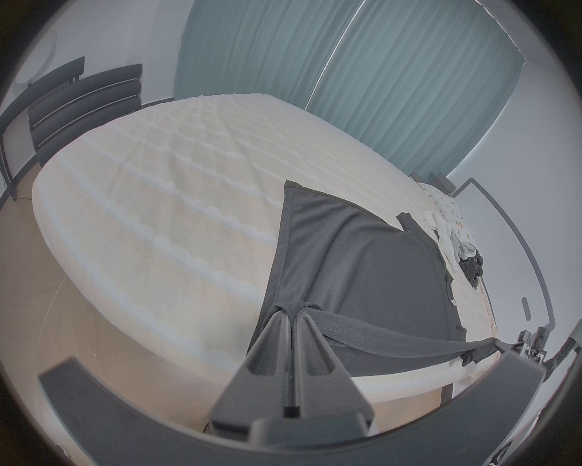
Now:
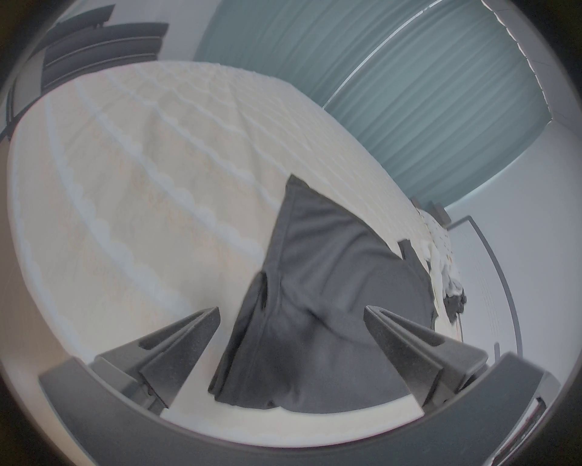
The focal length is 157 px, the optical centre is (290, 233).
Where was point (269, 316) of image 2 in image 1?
[287, 279]
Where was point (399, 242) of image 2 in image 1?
[398, 216]
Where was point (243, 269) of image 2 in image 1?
[264, 251]
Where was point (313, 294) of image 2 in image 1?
[318, 262]
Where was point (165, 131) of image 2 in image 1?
[185, 168]
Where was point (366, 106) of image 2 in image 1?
[346, 97]
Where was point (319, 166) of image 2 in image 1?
[309, 167]
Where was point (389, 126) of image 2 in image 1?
[372, 110]
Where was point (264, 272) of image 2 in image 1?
[279, 251]
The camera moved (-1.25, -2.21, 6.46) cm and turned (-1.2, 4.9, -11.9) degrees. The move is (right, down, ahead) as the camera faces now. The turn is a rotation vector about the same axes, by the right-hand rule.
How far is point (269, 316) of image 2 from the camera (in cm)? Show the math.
In image 1: (287, 279)
Lens distortion: too large to triangulate
Depth: about 12.5 cm
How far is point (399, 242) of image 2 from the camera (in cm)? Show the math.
In image 1: (398, 216)
Lens distortion: too large to triangulate
Depth: about 41.8 cm
